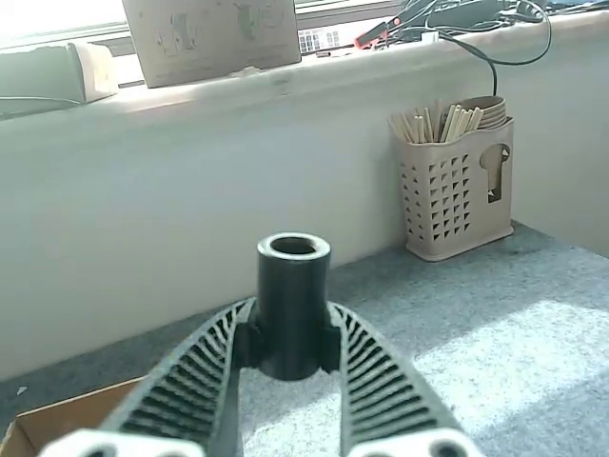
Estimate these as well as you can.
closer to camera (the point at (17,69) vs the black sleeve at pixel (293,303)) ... The black sleeve at pixel (293,303).
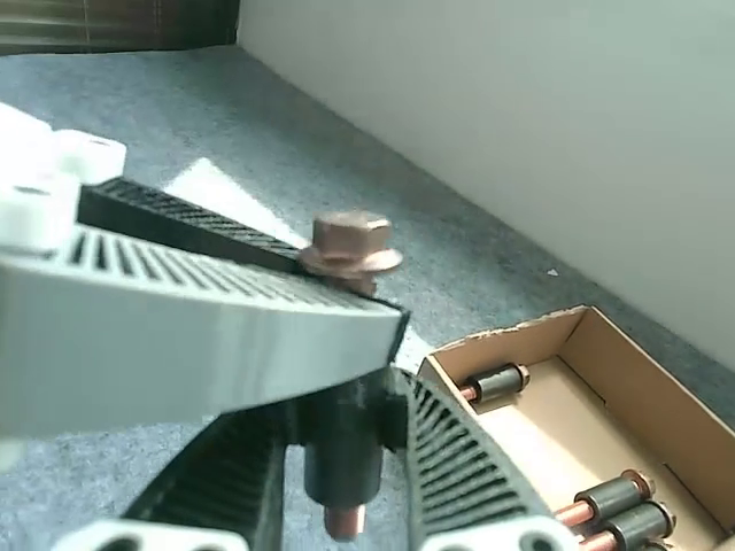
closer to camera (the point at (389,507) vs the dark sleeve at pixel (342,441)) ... The dark sleeve at pixel (342,441).
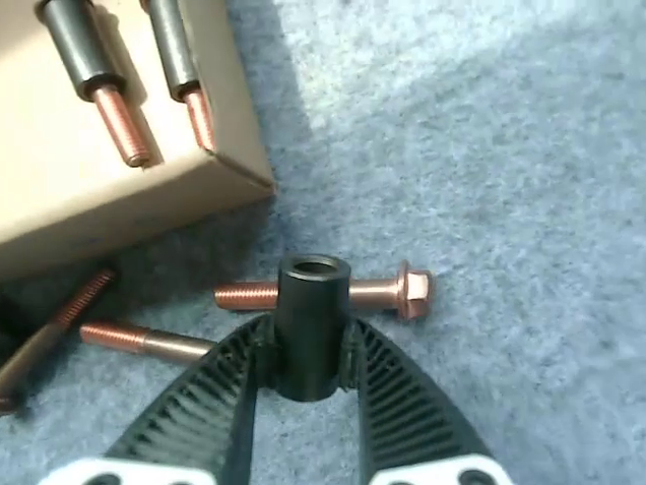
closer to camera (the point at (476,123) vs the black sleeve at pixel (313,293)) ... The black sleeve at pixel (313,293).
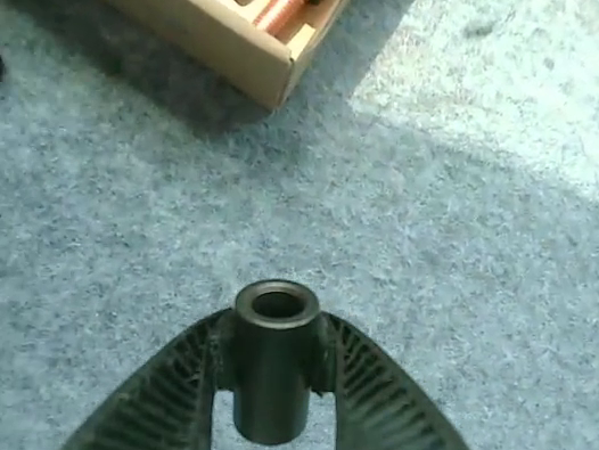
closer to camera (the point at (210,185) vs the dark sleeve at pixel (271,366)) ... The dark sleeve at pixel (271,366).
